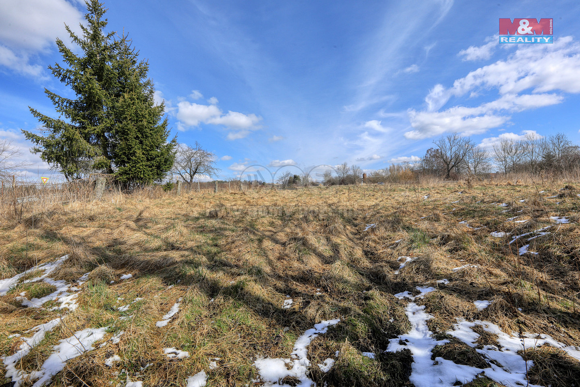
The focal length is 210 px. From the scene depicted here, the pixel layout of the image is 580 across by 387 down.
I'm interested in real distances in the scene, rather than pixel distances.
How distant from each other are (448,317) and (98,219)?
9.85m

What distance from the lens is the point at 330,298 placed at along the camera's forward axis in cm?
305

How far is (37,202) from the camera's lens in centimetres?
801

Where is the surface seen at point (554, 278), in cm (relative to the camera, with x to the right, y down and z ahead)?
(346, 112, 279)

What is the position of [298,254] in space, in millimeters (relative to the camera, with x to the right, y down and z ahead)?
(174, 1279, 4492)

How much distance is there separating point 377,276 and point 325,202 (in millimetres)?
7397

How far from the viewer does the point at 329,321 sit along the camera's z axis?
2572 mm

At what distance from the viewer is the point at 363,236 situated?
18.3 feet

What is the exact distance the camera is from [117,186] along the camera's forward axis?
42.8ft

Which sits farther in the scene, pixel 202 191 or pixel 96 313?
pixel 202 191

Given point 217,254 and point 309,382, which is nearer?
point 309,382

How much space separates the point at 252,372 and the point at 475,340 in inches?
83.6

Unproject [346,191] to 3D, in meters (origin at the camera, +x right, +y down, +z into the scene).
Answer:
(4.45, -0.14, 16.75)

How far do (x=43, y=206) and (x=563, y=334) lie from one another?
13087mm

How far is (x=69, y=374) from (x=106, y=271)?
2.05 meters

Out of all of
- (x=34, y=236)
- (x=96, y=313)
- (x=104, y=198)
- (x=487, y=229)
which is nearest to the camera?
(x=96, y=313)

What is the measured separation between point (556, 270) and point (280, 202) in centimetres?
935

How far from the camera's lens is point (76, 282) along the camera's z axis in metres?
3.31

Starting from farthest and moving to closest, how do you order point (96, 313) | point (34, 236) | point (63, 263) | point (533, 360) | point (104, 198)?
point (104, 198), point (34, 236), point (63, 263), point (96, 313), point (533, 360)

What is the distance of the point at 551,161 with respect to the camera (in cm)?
2375

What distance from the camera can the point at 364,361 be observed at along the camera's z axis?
1.96m

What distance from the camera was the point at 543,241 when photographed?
3.46 m
